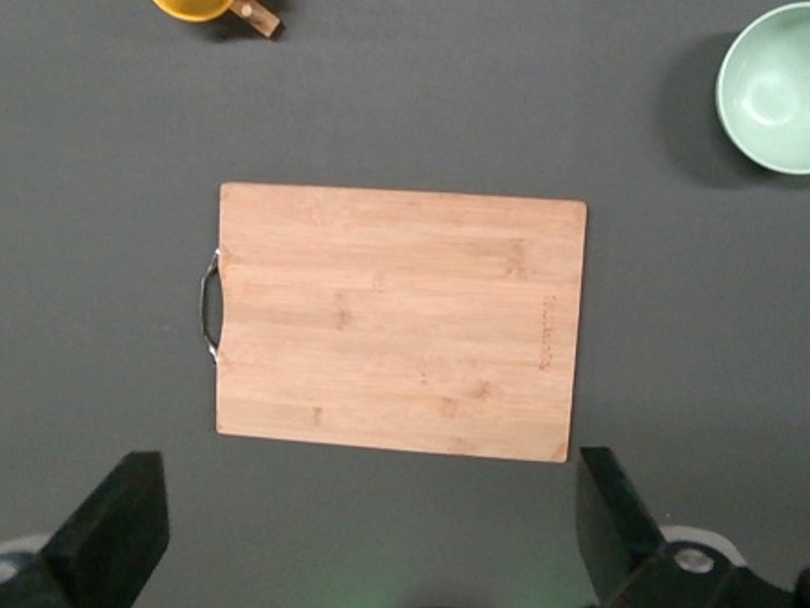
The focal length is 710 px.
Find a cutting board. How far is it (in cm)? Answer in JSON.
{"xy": [398, 320], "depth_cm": 63.9}
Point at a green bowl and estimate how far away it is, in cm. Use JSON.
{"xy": [805, 75], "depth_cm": 58.9}
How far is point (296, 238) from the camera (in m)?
0.64
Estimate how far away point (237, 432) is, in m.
0.66
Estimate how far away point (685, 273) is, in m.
0.63
